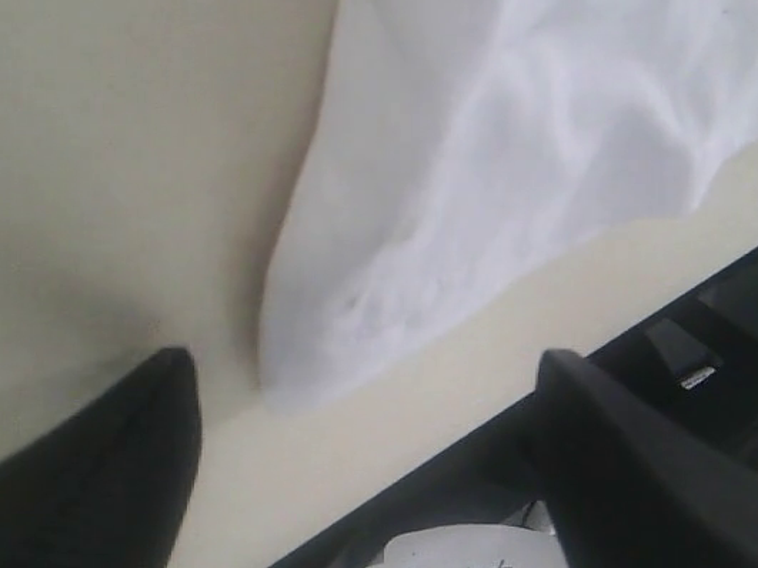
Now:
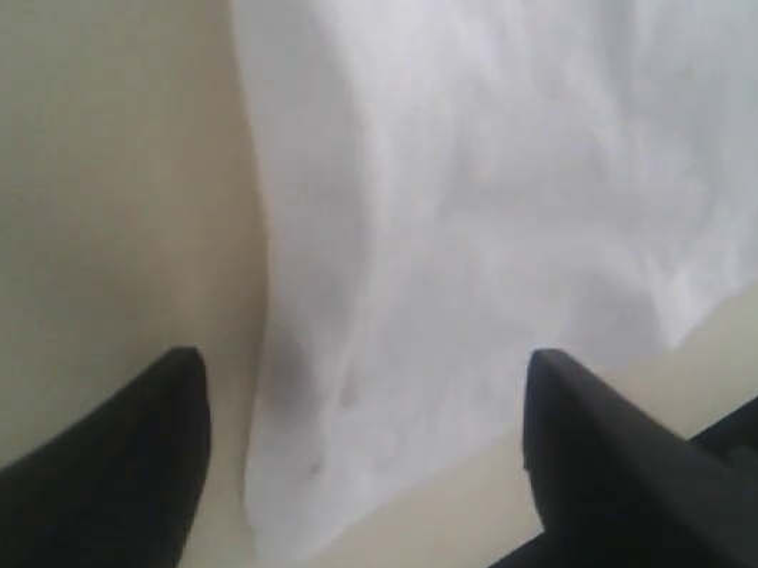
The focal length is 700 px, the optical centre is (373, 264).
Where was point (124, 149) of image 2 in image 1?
out of view
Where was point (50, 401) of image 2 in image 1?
[52, 258]
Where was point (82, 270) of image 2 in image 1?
[97, 94]
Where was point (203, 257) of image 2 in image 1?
[236, 91]
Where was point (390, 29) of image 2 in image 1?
out of view
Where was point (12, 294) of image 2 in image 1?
[11, 119]
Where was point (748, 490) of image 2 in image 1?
on the gripper
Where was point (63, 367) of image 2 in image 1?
[69, 217]
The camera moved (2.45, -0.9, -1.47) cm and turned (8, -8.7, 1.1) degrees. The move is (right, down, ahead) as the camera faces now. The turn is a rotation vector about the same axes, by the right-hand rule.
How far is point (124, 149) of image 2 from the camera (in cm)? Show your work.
In image 1: out of view, so can't triangulate
Depth by eye ≈ 10.6 cm
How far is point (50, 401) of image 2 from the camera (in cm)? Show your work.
In image 1: (52, 258)
Lens distortion: small
Without the rotation = (52, 258) rotated by (-8, 8.7, -1.1) degrees = (172, 359)
Disparity in x = 172 - 50 = 122 px
Pixels from centre = 172 - 373 = -201 px
Depth = (focal length * move right - pixels from centre * move ahead) / disparity = (700 * 2.45 - (-201) * (-1.47)) / 122 = (1715 - 295.47) / 122 = 1419.53 / 122 = 11.6 cm
